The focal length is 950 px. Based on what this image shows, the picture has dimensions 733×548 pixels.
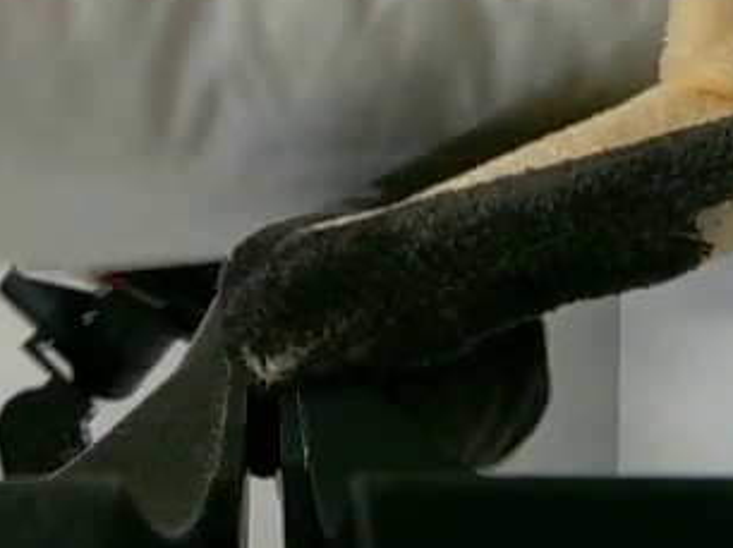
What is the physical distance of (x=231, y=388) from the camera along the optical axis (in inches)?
3.94

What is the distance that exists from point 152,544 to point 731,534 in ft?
0.08

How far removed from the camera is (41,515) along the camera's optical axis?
1.31 inches

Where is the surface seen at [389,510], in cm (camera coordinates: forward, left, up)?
(3.6, -0.1, -0.9)

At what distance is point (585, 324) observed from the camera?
3.159 feet

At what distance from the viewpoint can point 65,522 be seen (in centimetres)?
3.3

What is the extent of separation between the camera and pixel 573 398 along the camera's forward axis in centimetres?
96.5

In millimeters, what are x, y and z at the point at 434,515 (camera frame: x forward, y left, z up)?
(34, -2, -8)

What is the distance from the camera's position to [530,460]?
0.98 meters

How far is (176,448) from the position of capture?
0.09 metres

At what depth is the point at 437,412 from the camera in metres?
0.11

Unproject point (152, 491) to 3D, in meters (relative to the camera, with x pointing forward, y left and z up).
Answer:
(0.074, 0.017, -0.017)

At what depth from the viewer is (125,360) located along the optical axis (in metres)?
0.64
